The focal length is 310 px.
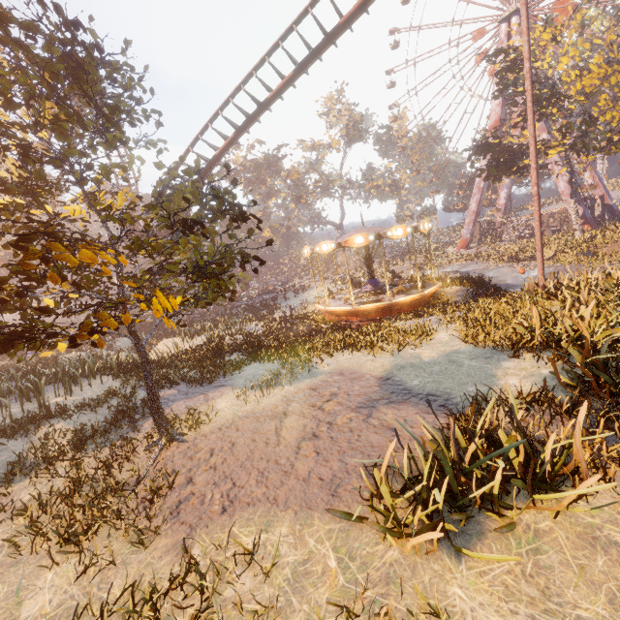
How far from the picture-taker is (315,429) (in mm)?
6473

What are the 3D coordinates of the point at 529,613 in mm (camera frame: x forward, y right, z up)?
(2852, 2018, -2794)

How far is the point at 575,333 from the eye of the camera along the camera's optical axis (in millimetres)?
7570

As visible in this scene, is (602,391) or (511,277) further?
(511,277)

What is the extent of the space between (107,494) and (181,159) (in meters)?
5.77

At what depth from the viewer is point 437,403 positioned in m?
6.49

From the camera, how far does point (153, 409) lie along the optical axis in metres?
6.89

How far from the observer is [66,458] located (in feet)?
22.7

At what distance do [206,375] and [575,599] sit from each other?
995 centimetres

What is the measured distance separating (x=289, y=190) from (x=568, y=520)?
222 ft

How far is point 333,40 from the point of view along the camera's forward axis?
588 inches

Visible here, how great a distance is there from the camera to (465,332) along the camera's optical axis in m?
10.1

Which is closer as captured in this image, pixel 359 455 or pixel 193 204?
pixel 359 455

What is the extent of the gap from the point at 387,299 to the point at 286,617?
15.5 meters

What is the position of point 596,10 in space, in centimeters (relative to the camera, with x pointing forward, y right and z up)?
(6788, 6268, 6565)

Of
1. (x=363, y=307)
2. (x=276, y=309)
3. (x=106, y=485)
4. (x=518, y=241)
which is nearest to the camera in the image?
(x=106, y=485)

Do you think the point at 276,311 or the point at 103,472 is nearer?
the point at 103,472

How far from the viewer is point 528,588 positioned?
3.04 meters

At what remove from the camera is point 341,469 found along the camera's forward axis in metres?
5.19

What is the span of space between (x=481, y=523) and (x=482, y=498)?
28 centimetres

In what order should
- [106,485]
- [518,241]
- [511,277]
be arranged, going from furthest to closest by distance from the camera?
1. [518,241]
2. [511,277]
3. [106,485]

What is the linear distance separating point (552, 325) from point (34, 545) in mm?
11326

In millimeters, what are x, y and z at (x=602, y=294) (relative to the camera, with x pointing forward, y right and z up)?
(10312, 9716, 532)
